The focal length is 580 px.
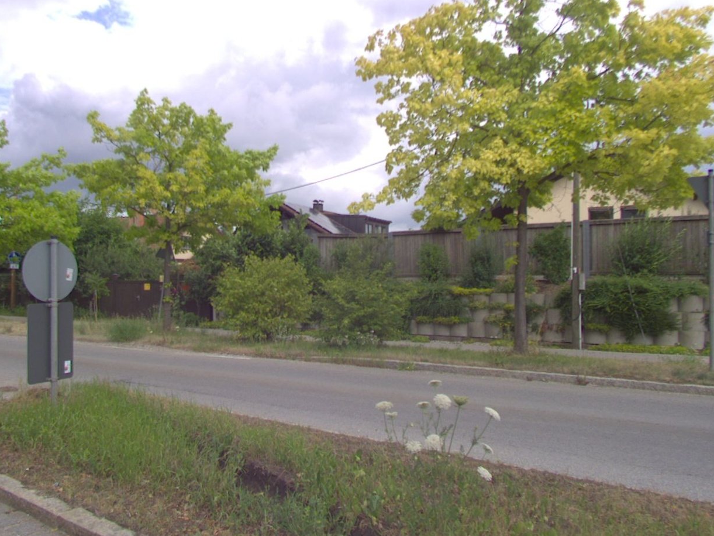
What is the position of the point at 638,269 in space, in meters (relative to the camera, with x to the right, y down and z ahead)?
(7.26, 0.03, 16.17)

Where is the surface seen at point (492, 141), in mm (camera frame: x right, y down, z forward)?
(2220, -2048, 10004)

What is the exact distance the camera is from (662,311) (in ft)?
46.8

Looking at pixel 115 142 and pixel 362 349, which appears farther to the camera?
pixel 115 142

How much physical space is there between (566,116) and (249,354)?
6.80 meters

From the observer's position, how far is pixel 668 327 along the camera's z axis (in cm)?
1408

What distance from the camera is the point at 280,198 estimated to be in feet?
51.9

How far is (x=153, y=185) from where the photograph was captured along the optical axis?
13.1 m

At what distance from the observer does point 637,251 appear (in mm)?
15929

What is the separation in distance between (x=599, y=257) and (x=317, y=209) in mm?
31276

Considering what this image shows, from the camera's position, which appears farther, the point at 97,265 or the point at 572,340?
the point at 97,265

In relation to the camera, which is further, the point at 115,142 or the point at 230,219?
the point at 230,219

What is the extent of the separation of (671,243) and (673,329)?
11.2 ft

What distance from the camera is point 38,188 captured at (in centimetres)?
2072

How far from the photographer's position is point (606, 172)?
10.3m

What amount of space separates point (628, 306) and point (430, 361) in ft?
22.6

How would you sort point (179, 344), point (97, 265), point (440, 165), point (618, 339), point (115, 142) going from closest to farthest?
point (440, 165) → point (179, 344) → point (115, 142) → point (618, 339) → point (97, 265)

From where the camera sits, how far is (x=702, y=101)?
321 inches

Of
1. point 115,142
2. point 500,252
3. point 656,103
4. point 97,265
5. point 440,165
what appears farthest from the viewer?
point 97,265

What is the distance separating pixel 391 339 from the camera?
443 inches

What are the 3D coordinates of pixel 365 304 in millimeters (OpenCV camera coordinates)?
(139, 673, 11111)

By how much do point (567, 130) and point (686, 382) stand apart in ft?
12.2

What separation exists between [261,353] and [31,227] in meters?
12.7
